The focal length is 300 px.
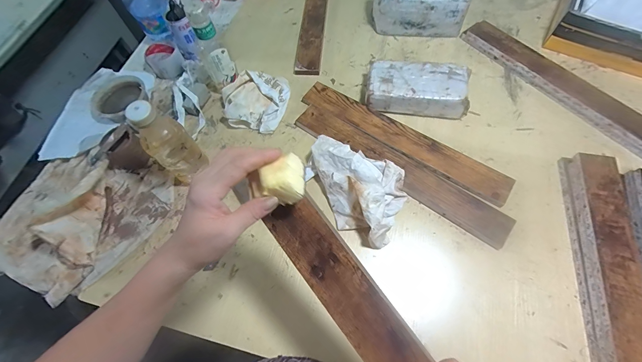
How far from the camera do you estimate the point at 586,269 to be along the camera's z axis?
0.483 meters

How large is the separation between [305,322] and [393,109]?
1.503 feet

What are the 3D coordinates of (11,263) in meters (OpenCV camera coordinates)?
(-0.601, 0.160, 0.579)

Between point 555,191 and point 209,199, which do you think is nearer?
point 209,199

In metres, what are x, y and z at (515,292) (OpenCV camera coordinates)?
(0.320, 0.183, 0.491)

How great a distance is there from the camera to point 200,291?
0.529 m

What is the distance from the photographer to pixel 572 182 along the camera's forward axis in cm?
54.9

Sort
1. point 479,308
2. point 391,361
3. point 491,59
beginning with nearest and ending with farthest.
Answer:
1. point 391,361
2. point 479,308
3. point 491,59

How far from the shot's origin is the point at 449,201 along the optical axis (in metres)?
0.555

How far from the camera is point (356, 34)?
2.571 ft

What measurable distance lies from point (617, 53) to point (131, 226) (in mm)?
1094

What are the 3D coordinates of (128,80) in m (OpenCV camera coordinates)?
(-0.470, -0.246, 0.726)

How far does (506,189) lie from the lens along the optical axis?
21.91 inches

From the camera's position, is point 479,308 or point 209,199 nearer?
point 209,199

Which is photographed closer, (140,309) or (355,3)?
(140,309)

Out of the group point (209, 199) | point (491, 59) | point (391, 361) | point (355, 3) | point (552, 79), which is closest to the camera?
point (209, 199)

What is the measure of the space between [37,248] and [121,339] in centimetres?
45.6

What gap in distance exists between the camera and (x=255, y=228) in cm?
57.0

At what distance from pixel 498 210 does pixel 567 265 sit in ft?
0.441

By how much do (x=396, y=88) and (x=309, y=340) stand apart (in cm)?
51.0

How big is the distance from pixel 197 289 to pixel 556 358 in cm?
58.7

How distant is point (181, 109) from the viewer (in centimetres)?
67.4

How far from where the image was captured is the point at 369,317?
32.0 cm
